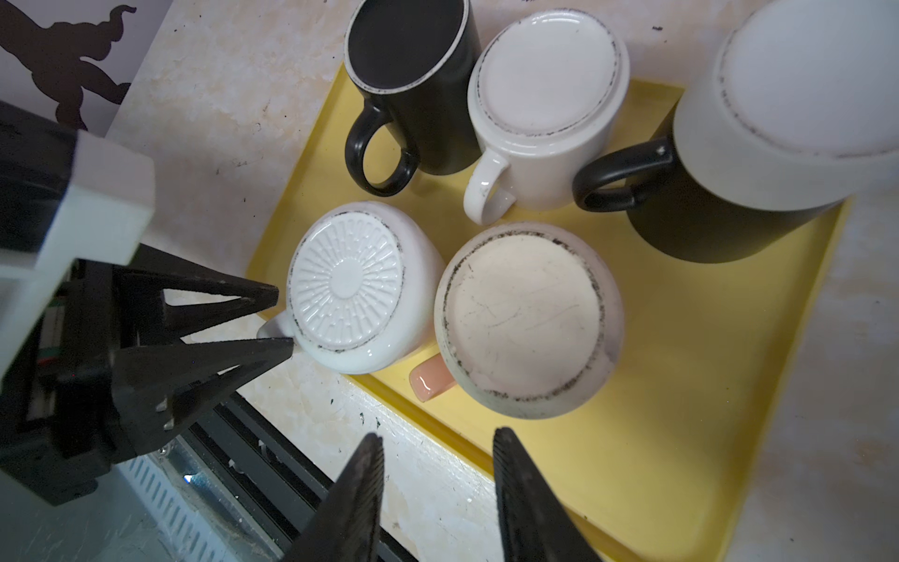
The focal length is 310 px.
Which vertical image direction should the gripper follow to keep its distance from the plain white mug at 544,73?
down
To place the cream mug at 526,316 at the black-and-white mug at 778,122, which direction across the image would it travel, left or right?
right
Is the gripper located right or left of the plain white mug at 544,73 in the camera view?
left
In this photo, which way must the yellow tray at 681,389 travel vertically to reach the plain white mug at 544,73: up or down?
up
